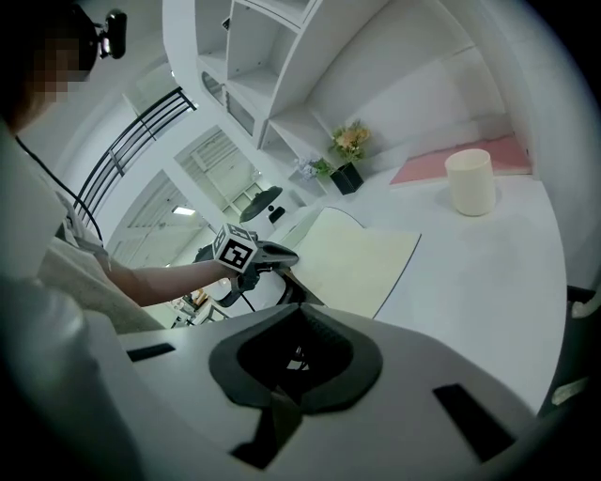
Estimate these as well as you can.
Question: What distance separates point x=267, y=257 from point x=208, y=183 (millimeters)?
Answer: 4048 millimeters

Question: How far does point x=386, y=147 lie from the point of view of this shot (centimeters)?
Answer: 49.2 centimeters

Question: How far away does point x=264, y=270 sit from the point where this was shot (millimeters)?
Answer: 322 millimeters

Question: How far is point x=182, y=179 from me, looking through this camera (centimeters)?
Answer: 154.0 centimeters

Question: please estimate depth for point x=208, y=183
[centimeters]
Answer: 324.2 centimeters

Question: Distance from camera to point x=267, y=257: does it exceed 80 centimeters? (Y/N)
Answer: N

